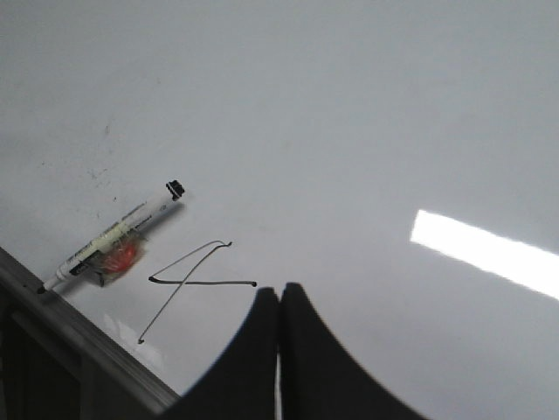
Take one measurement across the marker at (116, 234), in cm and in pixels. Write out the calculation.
Real size ≈ 14.1 cm
Edges: (39, 293), (182, 185)
Apparent size = √((182 - 39)² + (293 - 185)²) = 179 px
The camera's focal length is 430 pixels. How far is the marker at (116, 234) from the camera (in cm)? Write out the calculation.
Depth = focal length · real size / apparent size = 430 · 14.1 / 179 = 33.9 cm
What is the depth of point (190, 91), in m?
0.43
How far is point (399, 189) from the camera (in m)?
0.33
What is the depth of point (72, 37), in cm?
53.4
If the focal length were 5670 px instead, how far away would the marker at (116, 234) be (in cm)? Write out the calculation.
Depth = focal length · real size / apparent size = 5670 · 14.1 / 179 = 446.6 cm
